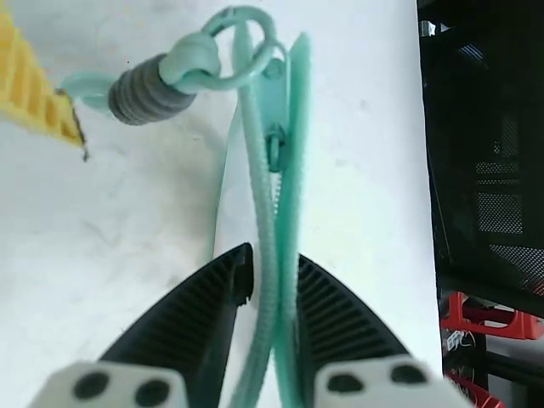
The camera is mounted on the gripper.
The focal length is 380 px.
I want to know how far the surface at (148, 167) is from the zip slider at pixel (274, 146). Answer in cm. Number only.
16.6

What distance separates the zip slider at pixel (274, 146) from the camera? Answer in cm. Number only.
11.8

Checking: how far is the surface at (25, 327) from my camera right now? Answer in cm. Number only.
21.1

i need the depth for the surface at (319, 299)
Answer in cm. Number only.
10.3

